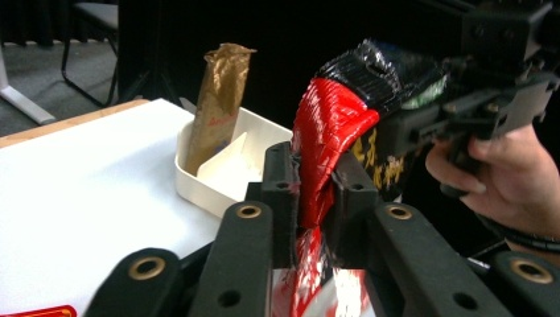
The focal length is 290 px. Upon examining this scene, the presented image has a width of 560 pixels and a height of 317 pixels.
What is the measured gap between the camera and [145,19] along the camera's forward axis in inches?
48.10

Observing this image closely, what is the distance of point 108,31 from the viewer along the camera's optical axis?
1345 mm

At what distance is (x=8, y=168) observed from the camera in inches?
12.91

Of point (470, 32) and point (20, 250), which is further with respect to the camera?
point (20, 250)

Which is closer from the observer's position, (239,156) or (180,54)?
(239,156)

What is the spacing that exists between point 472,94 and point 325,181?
0.149 m

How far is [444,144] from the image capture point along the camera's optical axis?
0.776 feet

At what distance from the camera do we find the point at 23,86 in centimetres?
147.4

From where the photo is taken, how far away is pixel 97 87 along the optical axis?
66.53 inches

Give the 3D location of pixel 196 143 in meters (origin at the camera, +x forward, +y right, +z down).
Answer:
(0.353, -0.103, -0.019)

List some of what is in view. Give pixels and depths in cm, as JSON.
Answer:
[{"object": "slanted divider", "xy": [227, 155], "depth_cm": 41.1}, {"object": "brown-gold packet", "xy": [214, 108], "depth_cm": 34.7}]

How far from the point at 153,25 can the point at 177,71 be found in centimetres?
20.9

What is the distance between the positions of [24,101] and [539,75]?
5.944ft

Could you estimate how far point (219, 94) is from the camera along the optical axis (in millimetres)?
344

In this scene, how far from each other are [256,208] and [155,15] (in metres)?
1.403

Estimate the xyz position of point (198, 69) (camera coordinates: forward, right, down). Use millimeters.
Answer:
(1222, -348, -383)

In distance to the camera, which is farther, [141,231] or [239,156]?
[239,156]

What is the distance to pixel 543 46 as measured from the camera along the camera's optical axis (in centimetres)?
18.7
